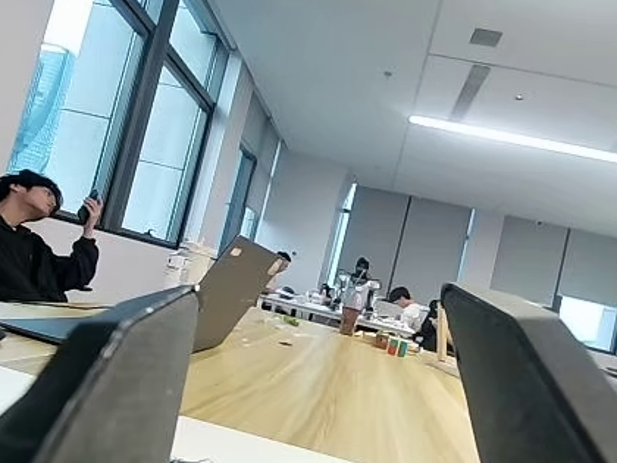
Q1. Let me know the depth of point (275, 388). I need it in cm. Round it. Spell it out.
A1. seventy-four centimetres

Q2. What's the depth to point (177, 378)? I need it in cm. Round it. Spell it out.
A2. nine centimetres

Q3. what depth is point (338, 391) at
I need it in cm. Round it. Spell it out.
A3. eighty-two centimetres

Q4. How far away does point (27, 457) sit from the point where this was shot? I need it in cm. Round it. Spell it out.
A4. five centimetres

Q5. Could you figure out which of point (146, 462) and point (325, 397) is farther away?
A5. point (325, 397)

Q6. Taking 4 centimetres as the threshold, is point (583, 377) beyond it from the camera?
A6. yep

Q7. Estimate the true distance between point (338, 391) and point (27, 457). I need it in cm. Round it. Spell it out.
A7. eighty-three centimetres

